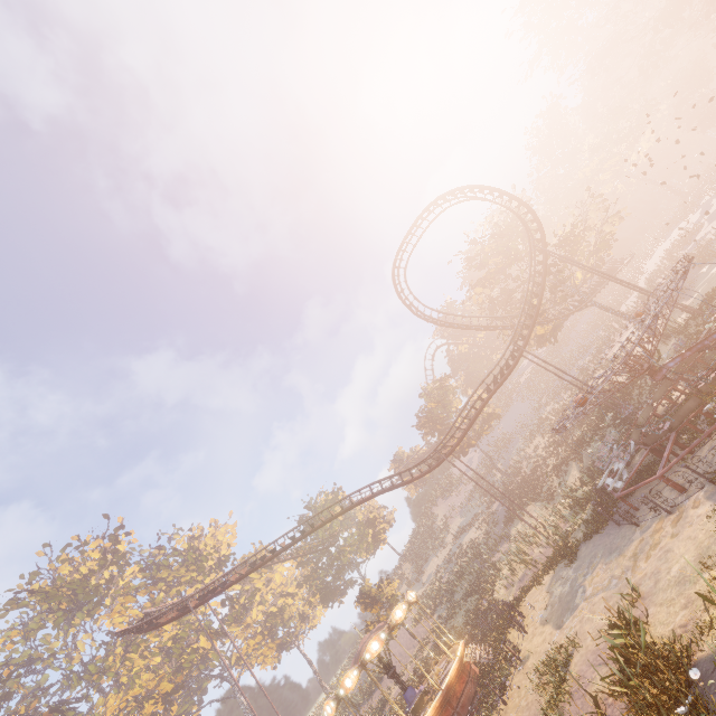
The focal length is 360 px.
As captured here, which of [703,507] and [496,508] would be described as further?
[496,508]

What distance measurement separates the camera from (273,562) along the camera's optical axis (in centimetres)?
4819

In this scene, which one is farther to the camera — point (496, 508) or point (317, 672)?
point (317, 672)

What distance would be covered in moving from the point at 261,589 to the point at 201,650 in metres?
9.26

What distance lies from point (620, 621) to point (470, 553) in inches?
1290

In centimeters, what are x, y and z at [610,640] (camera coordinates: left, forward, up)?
(-639, 906, -715)

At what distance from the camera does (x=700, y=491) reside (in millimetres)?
11617

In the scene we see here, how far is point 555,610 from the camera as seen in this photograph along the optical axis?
15828 millimetres

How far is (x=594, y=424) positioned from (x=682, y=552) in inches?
1010

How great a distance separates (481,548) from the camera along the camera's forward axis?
35.8 meters

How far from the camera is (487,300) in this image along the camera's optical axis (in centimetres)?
4166

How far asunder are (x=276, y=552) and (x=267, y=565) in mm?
24094

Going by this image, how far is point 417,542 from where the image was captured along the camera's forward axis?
65.6 meters

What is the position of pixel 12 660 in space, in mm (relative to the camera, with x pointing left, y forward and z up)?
(38502, 39938, -33760)

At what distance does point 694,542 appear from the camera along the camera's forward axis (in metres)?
9.91

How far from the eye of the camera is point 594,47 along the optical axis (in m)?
60.8

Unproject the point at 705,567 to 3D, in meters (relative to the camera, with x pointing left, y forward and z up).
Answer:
(-8.29, 8.55, -5.01)

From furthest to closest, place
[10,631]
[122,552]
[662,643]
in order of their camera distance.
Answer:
[122,552] → [10,631] → [662,643]

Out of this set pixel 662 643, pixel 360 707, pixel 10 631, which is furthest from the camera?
pixel 10 631

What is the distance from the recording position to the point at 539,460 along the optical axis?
41.1m

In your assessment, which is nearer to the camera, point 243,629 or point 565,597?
point 565,597

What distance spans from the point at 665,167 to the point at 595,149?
34.0m

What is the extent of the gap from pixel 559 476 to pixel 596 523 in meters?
14.8
